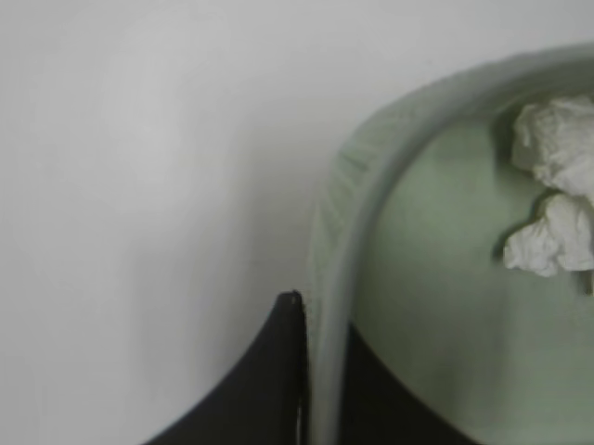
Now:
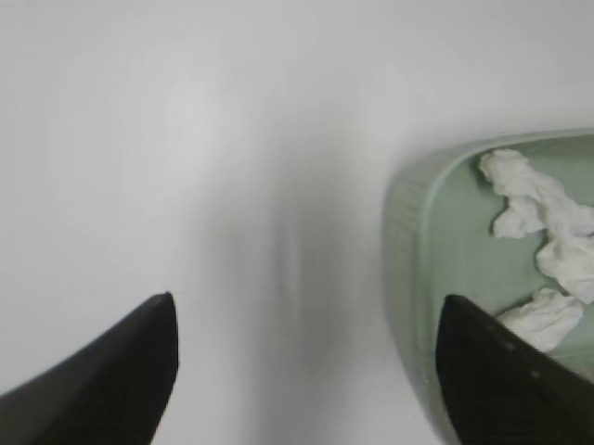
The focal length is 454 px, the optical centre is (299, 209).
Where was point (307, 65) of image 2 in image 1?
out of view
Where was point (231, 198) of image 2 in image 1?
out of view
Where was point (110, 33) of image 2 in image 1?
out of view
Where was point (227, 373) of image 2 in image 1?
out of view
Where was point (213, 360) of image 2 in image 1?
out of view
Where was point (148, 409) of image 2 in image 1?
on the gripper
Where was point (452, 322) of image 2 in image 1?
on the gripper
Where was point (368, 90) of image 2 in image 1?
out of view
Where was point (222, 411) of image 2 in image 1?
out of view
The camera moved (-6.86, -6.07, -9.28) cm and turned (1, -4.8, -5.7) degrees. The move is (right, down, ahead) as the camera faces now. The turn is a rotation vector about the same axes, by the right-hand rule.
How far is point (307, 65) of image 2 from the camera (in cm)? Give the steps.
Same point in image 1: out of view, so can't triangulate
Depth by eye ≈ 25.6 cm
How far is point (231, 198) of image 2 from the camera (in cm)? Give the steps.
Same point in image 1: out of view, so can't triangulate
Depth by eye ≈ 26.7 cm
